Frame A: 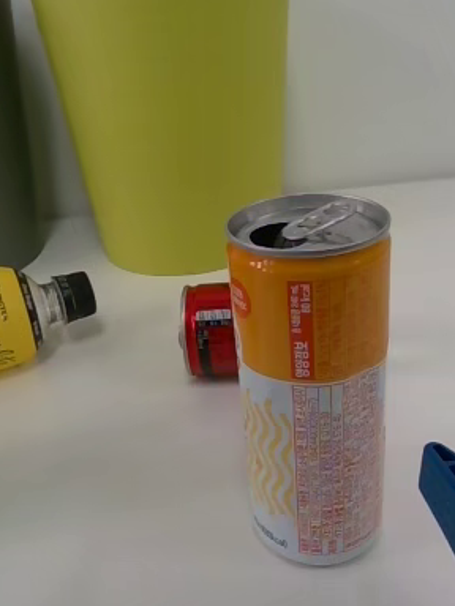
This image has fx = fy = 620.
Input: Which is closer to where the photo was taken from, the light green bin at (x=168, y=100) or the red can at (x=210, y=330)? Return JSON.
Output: {"result": "red can"}
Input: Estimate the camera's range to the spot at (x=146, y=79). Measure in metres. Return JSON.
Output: {"result_m": 0.410}
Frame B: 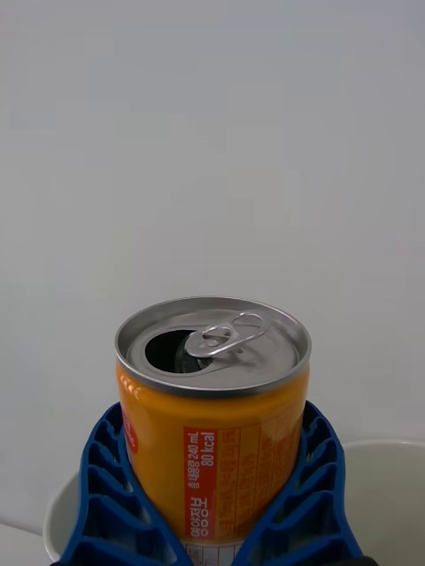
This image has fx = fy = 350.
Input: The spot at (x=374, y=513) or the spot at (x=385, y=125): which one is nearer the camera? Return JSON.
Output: {"result": "spot at (x=385, y=125)"}
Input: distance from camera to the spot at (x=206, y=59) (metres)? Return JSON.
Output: {"result_m": 0.331}
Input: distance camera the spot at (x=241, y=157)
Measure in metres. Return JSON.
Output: {"result_m": 0.335}
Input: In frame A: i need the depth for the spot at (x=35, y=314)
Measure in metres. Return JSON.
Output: {"result_m": 0.371}
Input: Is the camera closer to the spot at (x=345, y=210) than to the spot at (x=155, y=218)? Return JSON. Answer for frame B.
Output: {"result": true}
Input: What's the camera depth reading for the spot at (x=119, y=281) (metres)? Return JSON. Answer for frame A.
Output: {"result_m": 0.491}
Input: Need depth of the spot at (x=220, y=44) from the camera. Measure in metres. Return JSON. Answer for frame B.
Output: {"result_m": 0.324}
